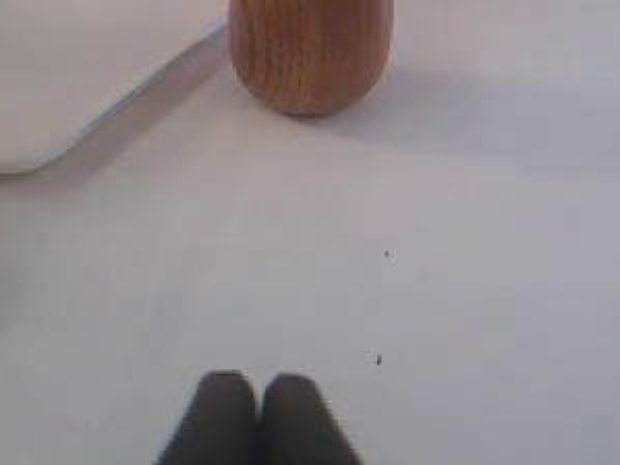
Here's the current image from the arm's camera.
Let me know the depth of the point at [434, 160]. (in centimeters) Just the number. 45.2
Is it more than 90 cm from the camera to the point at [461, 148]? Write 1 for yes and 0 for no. 0
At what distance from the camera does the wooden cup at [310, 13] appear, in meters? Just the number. 0.433
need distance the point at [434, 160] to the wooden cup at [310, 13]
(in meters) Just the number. 0.085
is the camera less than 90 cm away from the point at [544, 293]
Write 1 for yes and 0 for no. 1
